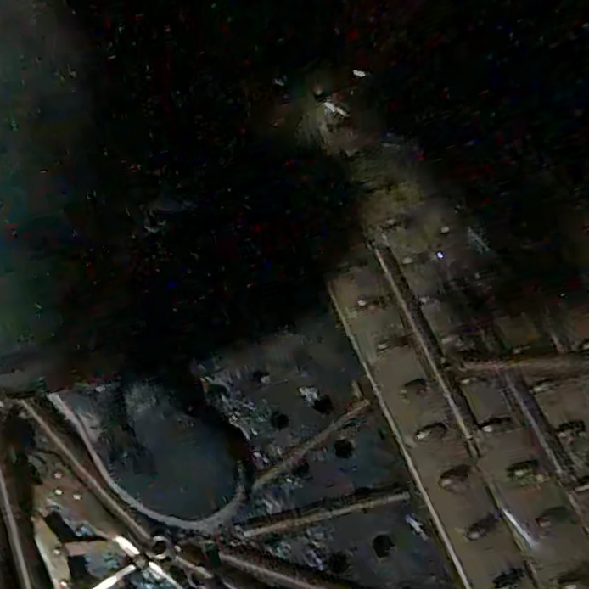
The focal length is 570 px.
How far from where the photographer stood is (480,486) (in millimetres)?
482

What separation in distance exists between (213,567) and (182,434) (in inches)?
5.23

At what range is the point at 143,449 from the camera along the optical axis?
1.777 feet

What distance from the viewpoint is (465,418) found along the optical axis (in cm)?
50.3

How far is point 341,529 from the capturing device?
540mm

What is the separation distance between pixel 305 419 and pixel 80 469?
0.767ft

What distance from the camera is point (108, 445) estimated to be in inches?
20.85

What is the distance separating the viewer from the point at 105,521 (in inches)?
20.15

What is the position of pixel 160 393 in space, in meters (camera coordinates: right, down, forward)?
(-0.139, 0.112, 0.568)

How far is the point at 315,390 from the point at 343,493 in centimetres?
10.8

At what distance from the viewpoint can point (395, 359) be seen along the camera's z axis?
542mm

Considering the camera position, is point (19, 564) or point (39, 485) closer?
point (19, 564)

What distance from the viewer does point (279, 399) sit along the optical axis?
0.596m

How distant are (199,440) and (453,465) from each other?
24.5 centimetres

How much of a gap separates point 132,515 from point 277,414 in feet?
0.583

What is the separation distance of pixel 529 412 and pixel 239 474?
0.273 metres

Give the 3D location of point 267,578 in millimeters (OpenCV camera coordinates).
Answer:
(-26, 279, 511)

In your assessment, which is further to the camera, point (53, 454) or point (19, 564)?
point (53, 454)

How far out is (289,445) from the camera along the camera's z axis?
1.899 feet

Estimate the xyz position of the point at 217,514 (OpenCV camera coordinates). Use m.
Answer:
(-0.076, 0.226, 0.533)
